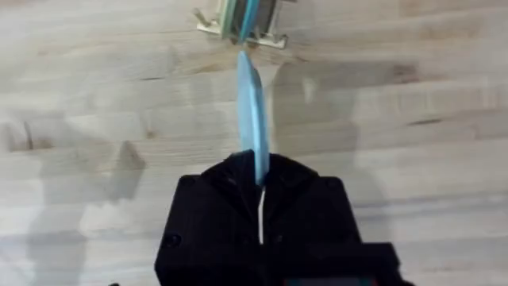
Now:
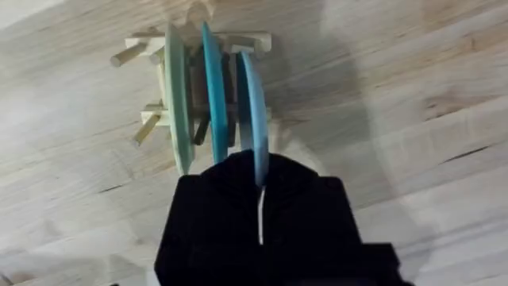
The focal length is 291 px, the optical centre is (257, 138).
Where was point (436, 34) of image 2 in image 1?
[406, 21]
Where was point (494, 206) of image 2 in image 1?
[447, 183]
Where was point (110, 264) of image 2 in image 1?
[119, 152]
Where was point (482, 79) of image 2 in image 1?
[437, 62]
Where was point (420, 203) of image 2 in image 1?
[385, 161]
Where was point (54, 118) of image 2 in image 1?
[138, 13]
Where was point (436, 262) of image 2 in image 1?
[395, 234]
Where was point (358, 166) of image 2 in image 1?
[340, 110]
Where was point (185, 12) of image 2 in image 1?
out of view
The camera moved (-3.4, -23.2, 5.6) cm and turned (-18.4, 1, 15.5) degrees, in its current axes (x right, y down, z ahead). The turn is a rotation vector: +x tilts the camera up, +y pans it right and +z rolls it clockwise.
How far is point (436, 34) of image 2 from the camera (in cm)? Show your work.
In image 1: (406, 21)
Lens distortion: small
With the camera's turn undone = (406, 21) rotated by (18.4, -1, -15.5) degrees = (375, -154)
Shift in y = -154 - 34 = -188 px
Pixels from centre = -154 - 138 = -292 px
Depth = (focal length × move down - pixels from centre × move ahead) / shift = (291 × (-23.2) - (-292) × 5.6) / (-188) = (-6751.2 - (-1635.2)) / (-188) = -5116 / (-188) = 27.2 cm
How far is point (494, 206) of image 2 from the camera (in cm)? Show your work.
In image 1: (447, 183)
Lens distortion: small
With the camera's turn undone = (447, 183) rotated by (18.4, -1, -15.5) degrees = (438, 37)
Shift in y = 37 - 206 = -169 px
Pixels from centre = 37 - 138 = -101 px
Depth = (focal length × move down - pixels from centre × move ahead) / shift = (291 × (-23.2) - (-101) × 5.6) / (-169) = (-6751.2 - (-565.6)) / (-169) = -6185.6 / (-169) = 36.6 cm
